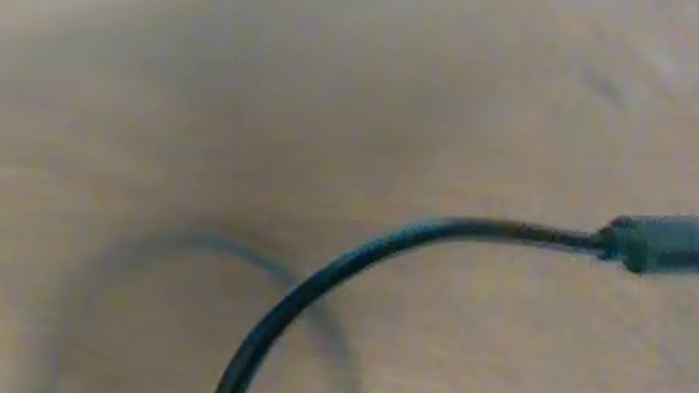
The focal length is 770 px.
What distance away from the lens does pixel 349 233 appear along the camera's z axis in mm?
299

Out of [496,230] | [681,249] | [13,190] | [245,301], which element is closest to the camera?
[681,249]

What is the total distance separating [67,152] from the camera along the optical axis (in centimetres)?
37.1

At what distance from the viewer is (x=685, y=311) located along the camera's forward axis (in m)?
0.25

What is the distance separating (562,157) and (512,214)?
1.01 inches

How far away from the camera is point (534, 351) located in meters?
0.26

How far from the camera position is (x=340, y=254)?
0.975 ft

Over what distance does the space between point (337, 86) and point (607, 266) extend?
12.8 cm

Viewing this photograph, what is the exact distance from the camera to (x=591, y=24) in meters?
0.30

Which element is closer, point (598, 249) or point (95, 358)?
point (598, 249)

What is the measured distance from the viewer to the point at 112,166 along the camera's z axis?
356 millimetres

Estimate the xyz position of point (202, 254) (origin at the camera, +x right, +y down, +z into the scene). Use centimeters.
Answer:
(-6.2, 2.4, 31.9)

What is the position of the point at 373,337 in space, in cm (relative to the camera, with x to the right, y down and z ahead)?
(0.7, 5.1, 28.0)

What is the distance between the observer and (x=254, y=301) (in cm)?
30.2

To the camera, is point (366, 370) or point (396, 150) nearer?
point (366, 370)

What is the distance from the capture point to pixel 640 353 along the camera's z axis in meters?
0.25

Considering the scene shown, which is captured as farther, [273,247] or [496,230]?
[273,247]

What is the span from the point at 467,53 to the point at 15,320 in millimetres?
232

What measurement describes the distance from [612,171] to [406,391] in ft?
0.33

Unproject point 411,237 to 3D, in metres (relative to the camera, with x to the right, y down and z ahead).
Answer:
(0.021, 0.015, 0.283)

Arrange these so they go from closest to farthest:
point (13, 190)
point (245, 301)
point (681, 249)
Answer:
point (681, 249) < point (245, 301) < point (13, 190)

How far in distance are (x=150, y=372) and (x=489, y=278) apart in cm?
13.8

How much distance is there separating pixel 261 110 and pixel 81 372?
13.9cm
